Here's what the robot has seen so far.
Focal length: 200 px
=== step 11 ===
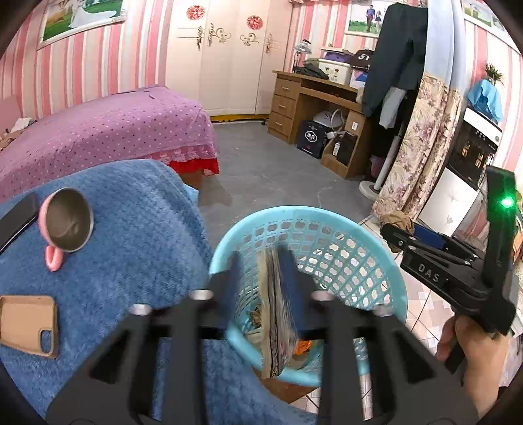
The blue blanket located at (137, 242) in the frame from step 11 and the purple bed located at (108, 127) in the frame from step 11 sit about 78.1 cm from each other.
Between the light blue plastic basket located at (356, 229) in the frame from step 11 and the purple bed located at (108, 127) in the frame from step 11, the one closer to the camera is the light blue plastic basket.
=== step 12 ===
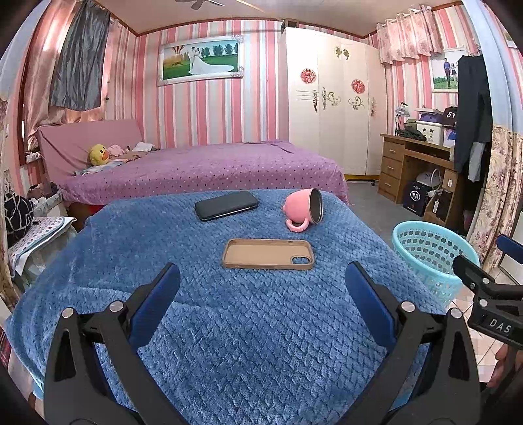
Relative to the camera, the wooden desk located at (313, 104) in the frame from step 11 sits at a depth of 177.1 cm.
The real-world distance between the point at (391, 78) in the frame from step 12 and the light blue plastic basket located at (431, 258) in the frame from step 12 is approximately 303.3 cm.
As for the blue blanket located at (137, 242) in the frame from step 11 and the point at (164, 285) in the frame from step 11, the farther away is the blue blanket located at (137, 242) in the frame from step 11.
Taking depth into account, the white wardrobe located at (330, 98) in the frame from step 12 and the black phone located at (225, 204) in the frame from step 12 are 244.6 cm apart.
